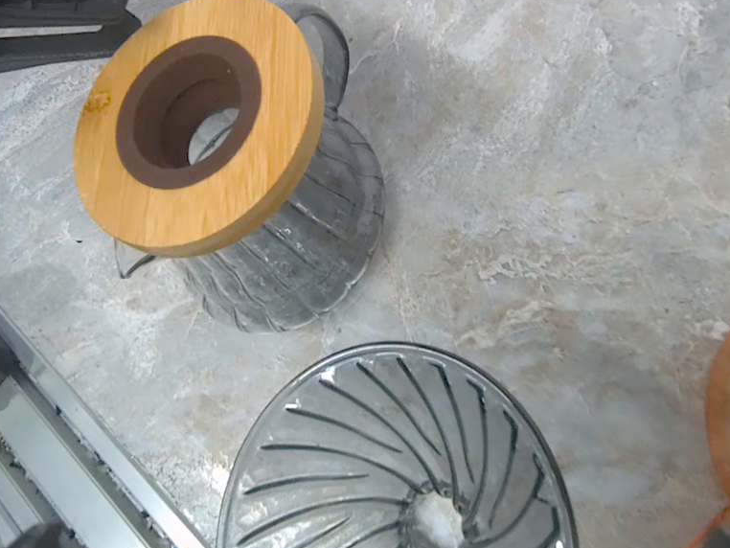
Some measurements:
The estimated width of the round wooden collar at pixel <219, 57> is 9.8 centimetres.
From the look of it, the round wooden collar at pixel <219, 57> is 24.5 centimetres from the camera.
